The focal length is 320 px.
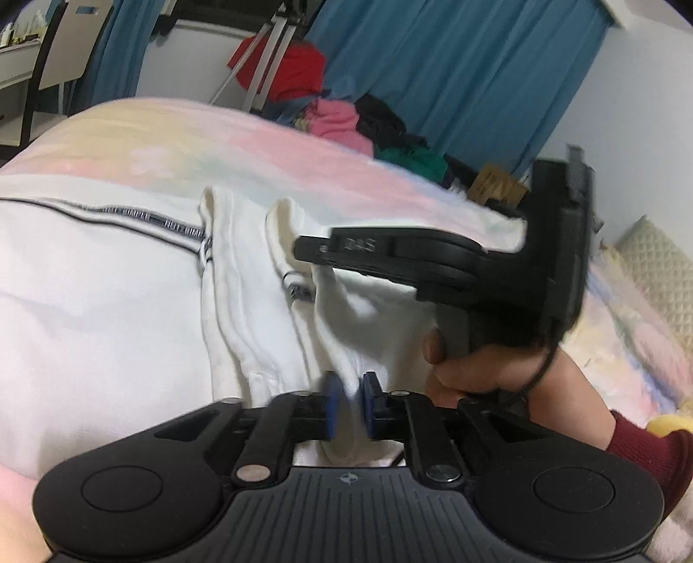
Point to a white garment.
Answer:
[108,312]

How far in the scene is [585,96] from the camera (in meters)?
1.40

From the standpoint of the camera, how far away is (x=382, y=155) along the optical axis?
128.9 centimetres

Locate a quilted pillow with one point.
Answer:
[658, 269]

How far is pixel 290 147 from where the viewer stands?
48.1 cm

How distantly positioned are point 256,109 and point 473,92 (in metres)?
1.25

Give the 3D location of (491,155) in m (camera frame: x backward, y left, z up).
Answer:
(-1.828, -0.961, 0.965)

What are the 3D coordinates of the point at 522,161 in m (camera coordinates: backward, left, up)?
(-1.866, -1.232, 0.978)

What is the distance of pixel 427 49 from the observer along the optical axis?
52.94 inches

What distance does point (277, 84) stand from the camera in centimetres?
112.8

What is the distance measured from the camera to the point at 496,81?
1.47m

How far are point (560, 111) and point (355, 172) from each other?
83.40 inches

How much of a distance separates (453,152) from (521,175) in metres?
0.60

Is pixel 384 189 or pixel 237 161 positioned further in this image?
pixel 384 189

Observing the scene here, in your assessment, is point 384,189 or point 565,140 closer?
point 384,189

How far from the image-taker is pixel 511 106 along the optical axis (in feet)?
5.21

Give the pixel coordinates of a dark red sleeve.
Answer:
(640, 438)

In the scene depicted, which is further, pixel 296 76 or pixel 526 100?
pixel 526 100

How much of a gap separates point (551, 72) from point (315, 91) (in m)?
1.62

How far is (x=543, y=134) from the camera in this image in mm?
1716
